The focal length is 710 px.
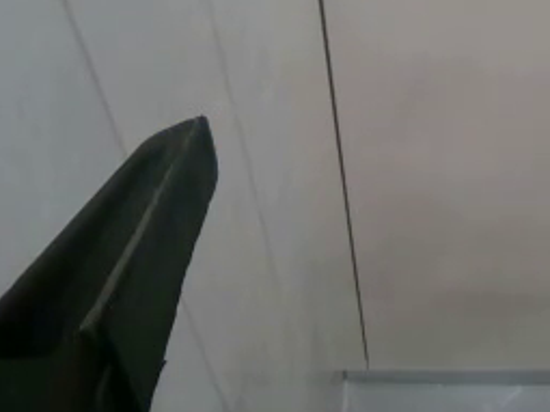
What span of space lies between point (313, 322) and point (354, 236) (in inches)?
3.57

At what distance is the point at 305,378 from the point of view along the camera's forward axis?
56.1cm

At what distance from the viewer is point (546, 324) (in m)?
0.60

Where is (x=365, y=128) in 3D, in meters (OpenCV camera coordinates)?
(0.061, -0.052, 0.465)

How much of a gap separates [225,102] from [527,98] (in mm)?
198

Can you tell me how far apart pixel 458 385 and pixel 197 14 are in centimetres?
56.4

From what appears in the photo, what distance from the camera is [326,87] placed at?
17.46 inches

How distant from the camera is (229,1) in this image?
349 millimetres

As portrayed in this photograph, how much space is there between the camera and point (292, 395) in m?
0.51

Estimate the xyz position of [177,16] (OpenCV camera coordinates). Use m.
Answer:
(-0.037, -0.076, 0.291)

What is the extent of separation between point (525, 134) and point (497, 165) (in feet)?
0.11

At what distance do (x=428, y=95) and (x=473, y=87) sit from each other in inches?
1.16

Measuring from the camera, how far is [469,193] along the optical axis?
496 mm

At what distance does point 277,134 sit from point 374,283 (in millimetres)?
196

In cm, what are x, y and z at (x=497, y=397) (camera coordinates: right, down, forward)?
(23.7, 20.7, 73.3)

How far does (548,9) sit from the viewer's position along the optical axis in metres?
0.38

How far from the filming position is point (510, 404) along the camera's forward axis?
726 mm

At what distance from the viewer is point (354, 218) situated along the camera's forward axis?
1.736 ft
